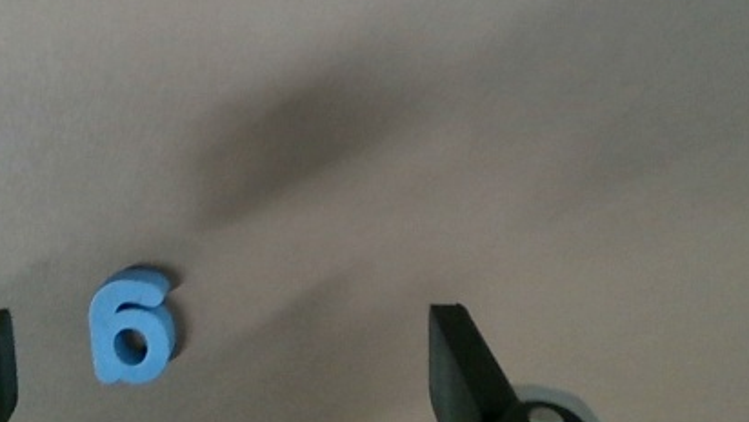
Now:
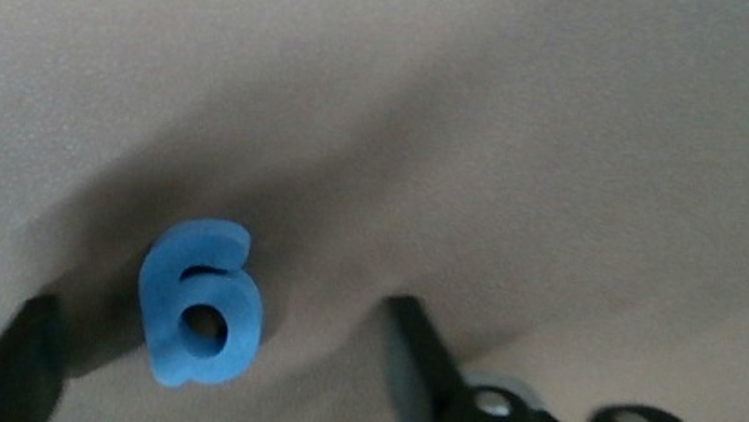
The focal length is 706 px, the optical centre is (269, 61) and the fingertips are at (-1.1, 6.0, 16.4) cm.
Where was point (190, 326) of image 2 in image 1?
[122, 341]
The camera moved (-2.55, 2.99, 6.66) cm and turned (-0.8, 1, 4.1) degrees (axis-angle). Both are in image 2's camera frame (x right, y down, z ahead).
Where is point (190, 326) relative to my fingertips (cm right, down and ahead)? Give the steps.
Same point in image 1: (122, 341)
Lens distortion: small
With the camera's turn undone = (122, 341) rotated by (0.8, -1, -4.1) degrees = (130, 341)
Shift in x = 130 - 190 = -60 px
Pixels from centre = 130 - 269 = -139 px
Depth = (focal length * move right - pixels from centre * move ahead) / shift = (706 * (-2.55) - (-139) * 6.66) / (-60) = (-1800.3 - (-925.74)) / (-60) = -874.56 / (-60) = 14.6 cm
Right of the camera = (x - centre x) * depth / focal length = (190 - 269) * 14.6 / 706 = -1.6 cm
Down from the camera = (y - centre y) * depth / focal length = (326 - 61) * 14.6 / 706 = 5.5 cm
Offset = (right, down, depth) - fingertips = (-1.6, 5.5, 14.6) - (-1.1, 6.0, 16.4) = (-0.5, -0.5, -1.8) cm
Between the fingers? yes
